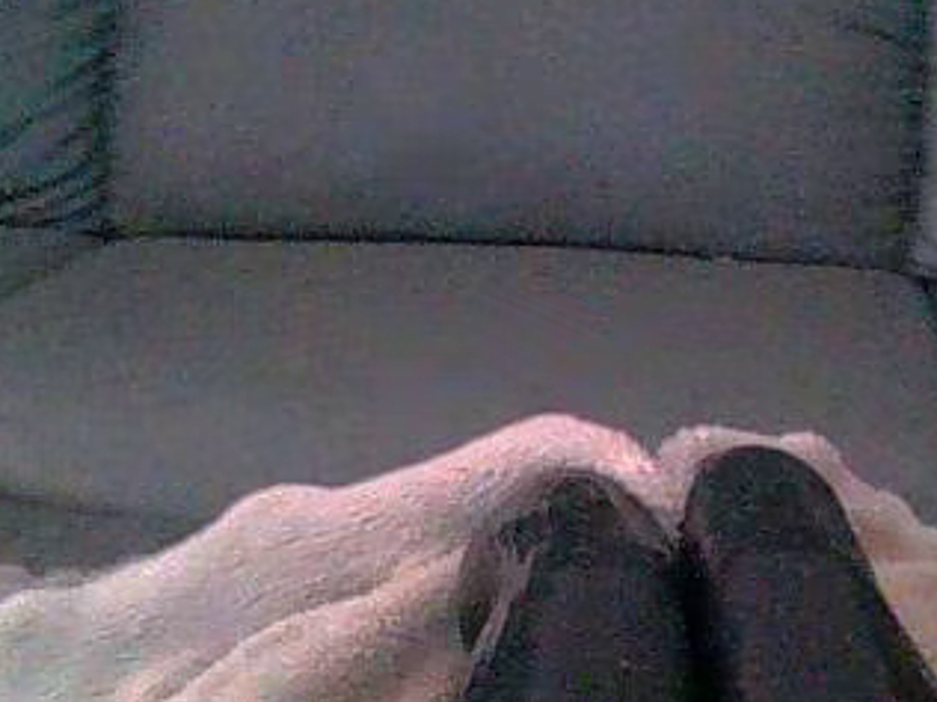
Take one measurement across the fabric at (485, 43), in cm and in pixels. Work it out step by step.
Physical size ~ 53.6 cm
Edges: (126, 31), (917, 59)
Size in the image = sqrt((917 - 126)**2 + (59 - 31)**2) = 791 px
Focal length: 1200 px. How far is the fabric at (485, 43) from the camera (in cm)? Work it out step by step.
Depth = focal length * physical size / size in the image = 1200 * 53.6 / 791 = 81.3 cm
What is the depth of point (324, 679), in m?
0.10
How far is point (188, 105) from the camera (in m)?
0.82
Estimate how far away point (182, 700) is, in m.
0.10
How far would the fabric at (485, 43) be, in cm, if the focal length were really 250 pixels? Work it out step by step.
Depth = focal length * physical size / size in the image = 250 * 53.6 / 791 = 16.9 cm
